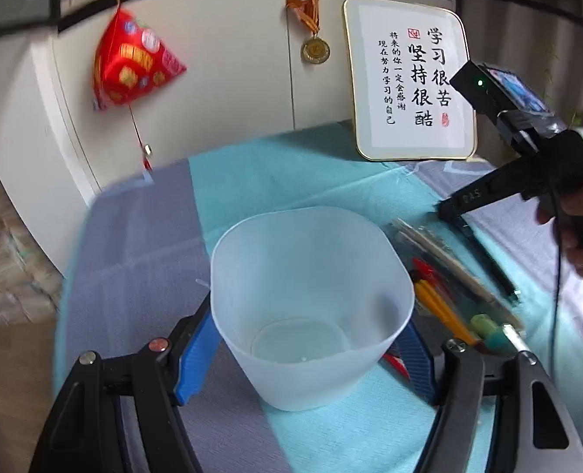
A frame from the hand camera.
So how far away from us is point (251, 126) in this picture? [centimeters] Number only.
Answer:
57.5
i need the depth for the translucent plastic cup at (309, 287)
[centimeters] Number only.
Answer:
13.9
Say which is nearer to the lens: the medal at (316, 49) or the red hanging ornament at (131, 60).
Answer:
red hanging ornament
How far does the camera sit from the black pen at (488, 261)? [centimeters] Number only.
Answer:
19.3
